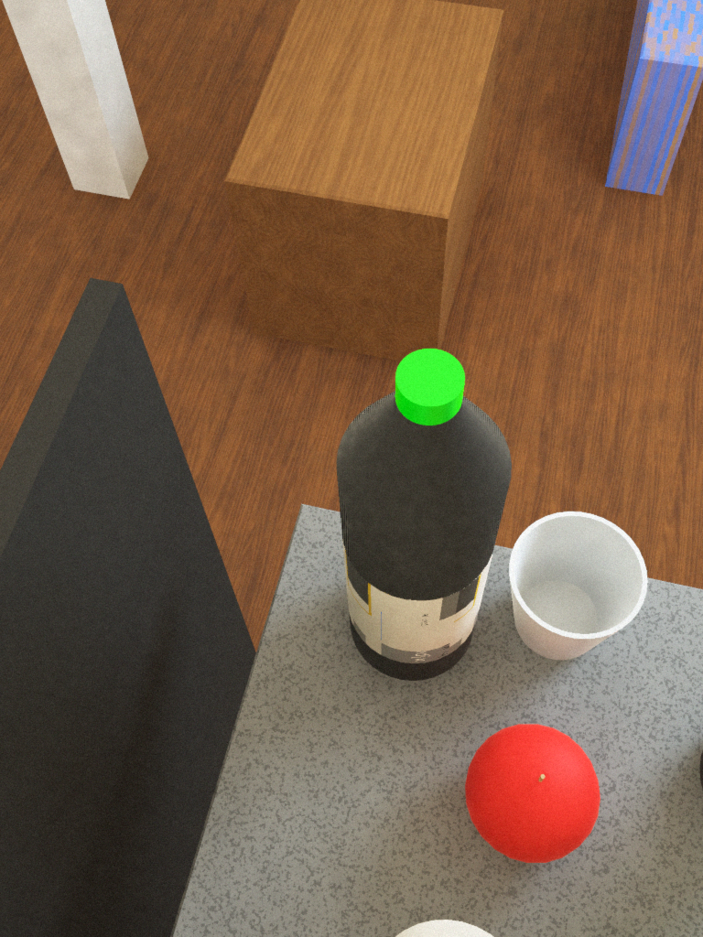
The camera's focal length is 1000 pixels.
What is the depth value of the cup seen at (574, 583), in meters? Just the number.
0.71
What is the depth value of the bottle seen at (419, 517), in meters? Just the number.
0.47
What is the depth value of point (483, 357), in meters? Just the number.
1.80
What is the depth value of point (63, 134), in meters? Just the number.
1.88
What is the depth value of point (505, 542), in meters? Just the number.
1.62
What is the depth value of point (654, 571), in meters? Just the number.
1.59
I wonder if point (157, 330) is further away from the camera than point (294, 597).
Yes.
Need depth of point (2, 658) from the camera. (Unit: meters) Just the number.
0.52
